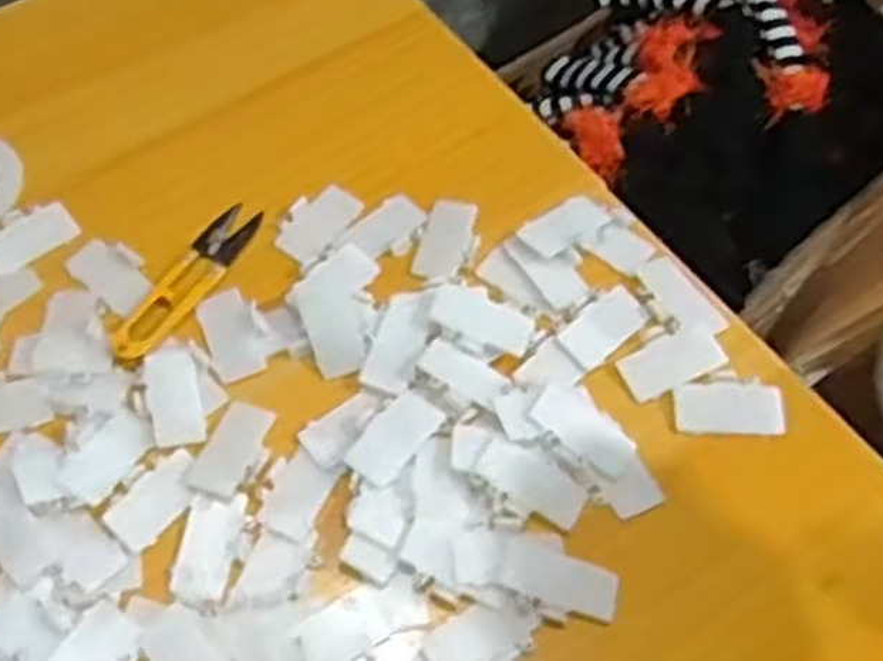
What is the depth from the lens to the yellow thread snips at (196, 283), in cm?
52.3
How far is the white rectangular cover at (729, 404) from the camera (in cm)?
48.5
